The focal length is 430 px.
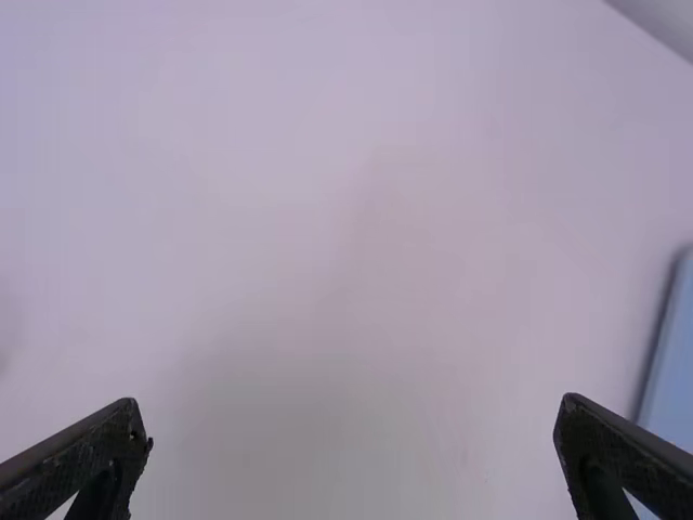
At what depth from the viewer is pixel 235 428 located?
0.201 metres

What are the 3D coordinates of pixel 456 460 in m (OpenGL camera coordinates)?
(0.058, -0.104, -0.225)

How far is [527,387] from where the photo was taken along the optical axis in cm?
24.4

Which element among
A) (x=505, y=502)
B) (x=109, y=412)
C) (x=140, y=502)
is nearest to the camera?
(x=109, y=412)

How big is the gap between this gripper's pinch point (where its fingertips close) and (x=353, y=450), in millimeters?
132

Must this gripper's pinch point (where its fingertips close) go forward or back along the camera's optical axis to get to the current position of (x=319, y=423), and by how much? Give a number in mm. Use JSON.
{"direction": "forward", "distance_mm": 117}

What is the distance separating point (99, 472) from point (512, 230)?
24.2cm

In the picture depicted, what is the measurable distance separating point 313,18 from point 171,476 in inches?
10.19

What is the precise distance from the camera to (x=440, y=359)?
0.234m

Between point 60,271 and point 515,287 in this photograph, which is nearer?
point 60,271

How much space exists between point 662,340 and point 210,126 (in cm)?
30.6

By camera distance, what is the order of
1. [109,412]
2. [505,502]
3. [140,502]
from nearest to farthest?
[109,412]
[140,502]
[505,502]

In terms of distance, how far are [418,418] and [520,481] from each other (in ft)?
0.228

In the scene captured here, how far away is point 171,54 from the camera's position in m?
0.228

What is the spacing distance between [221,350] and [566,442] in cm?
15.9

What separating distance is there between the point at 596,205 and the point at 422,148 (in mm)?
127

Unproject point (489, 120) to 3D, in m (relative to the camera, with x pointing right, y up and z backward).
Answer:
(0.092, 0.093, -0.273)

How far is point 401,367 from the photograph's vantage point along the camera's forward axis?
22.7 cm

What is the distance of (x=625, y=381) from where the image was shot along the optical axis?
0.261 metres

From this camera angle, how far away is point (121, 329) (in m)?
0.197

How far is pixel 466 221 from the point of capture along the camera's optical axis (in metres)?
0.254

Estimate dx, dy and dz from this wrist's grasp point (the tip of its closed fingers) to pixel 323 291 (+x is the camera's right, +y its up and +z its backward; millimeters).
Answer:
(-14, 21, -129)

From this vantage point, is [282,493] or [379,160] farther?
[379,160]

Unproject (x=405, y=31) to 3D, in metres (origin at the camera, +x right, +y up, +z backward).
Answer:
(0.037, 0.149, -0.269)

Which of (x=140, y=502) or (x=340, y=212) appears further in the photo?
(x=340, y=212)

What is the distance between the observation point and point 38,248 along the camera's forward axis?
194mm

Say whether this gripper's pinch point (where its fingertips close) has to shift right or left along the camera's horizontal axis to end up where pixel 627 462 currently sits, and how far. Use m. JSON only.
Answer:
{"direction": "right", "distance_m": 0.046}
